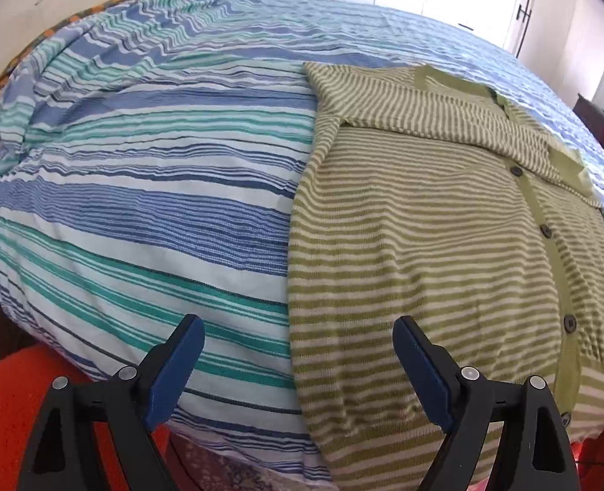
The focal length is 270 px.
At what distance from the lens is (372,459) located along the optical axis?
0.333 ft

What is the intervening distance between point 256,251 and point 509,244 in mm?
179

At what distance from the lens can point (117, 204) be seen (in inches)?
6.51

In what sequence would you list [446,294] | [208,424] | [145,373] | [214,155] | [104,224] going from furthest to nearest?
[214,155]
[104,224]
[446,294]
[208,424]
[145,373]

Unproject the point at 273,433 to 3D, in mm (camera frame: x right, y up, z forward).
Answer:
(-14, -97, 111)

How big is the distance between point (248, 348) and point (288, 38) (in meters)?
0.580

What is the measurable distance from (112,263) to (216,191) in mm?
89

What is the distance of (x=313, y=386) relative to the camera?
4.53 inches

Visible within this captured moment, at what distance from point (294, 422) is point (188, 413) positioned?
5.7cm

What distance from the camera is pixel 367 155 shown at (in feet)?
0.665

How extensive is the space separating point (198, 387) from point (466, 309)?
151 millimetres

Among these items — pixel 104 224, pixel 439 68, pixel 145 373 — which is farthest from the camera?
pixel 439 68

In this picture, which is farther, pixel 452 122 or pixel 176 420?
pixel 452 122

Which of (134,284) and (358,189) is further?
(358,189)

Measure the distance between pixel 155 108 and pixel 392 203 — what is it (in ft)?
0.994

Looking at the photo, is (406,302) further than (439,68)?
No

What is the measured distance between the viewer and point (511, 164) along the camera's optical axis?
0.727 ft

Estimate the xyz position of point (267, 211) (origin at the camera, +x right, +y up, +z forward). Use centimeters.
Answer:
(-2.2, 2.2, 16.8)

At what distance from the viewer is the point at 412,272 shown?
5.44 inches

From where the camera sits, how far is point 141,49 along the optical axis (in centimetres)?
38.7

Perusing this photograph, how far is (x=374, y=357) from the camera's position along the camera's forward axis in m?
0.119

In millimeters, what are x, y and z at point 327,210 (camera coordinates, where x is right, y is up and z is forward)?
(16, 22, 164)

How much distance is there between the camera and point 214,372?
0.119 m
